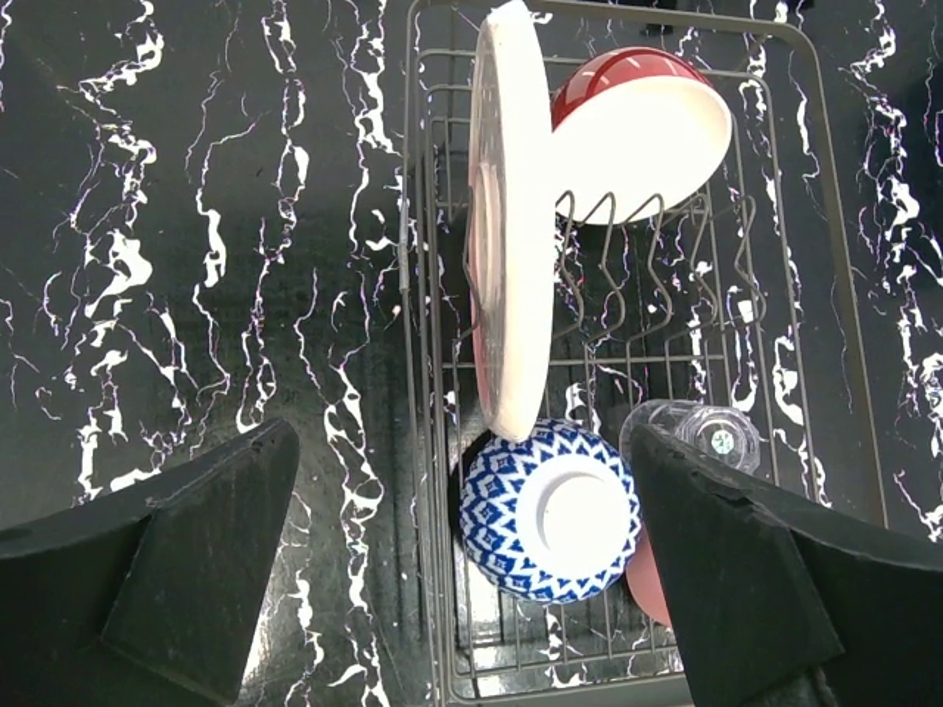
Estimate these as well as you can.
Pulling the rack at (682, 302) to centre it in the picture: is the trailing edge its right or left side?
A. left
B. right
B
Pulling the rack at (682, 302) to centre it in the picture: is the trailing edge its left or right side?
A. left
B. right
B
